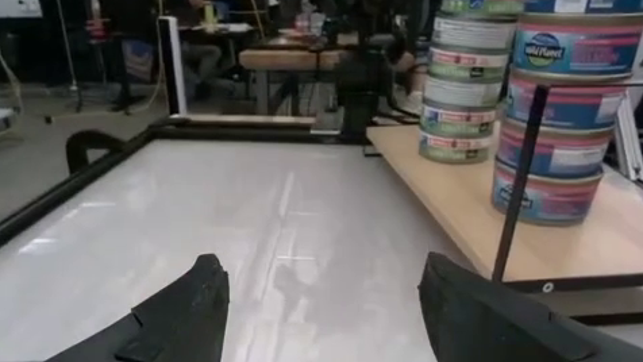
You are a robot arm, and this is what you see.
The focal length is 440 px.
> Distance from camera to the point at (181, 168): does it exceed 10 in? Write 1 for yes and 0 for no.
1
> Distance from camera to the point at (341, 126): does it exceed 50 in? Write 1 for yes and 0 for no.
0
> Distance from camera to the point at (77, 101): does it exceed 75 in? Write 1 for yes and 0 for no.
1
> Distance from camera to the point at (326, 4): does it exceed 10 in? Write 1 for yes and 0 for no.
1
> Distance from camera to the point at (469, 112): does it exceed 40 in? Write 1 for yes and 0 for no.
0
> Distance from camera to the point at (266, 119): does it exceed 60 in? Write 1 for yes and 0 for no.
0
